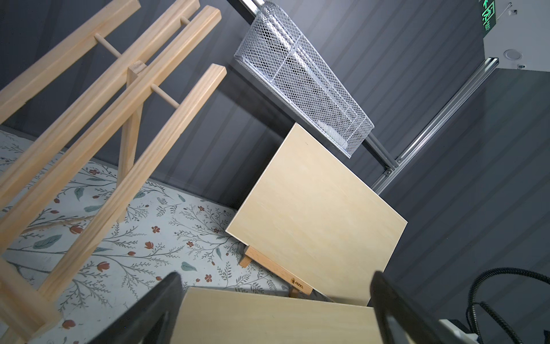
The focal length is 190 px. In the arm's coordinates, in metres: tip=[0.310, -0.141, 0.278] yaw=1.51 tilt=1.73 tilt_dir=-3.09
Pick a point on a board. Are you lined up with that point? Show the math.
Board: at (312, 218)
Where the gripper would land, going straight down: below the image
Offset right in the image ≈ 0.173 m
Offset up in the image ≈ 0.367 m
Image right, in the arm's axes = (cos(yaw), sin(yaw)) = (cos(1.51), sin(1.51)) = (0.061, 0.998)
Image up, in the arm's axes = (-sin(yaw), cos(yaw)) = (-0.998, 0.061)
Move = offset right · image right + offset up · image up = 0.173 · (0.061, 0.998) + 0.367 · (-0.998, 0.061) = (-0.356, 0.195) m
New position = tip + move = (0.310, -0.141) + (-0.356, 0.195) = (-0.046, 0.054) m
Length of the move = √((-0.356)² + 0.195²) = 0.406 m
Lined up (within 0.02 m)? 0.406 ≥ 0.02, so no
